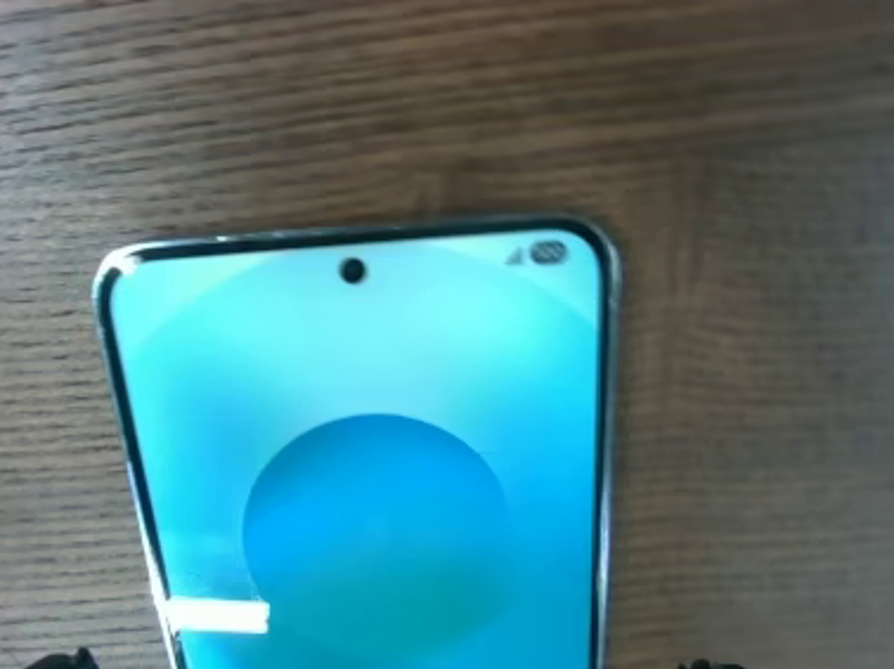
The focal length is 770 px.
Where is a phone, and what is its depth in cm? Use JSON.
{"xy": [363, 369], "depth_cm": 11.1}
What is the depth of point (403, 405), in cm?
11.3
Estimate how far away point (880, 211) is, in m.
0.110
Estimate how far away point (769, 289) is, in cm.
11.4
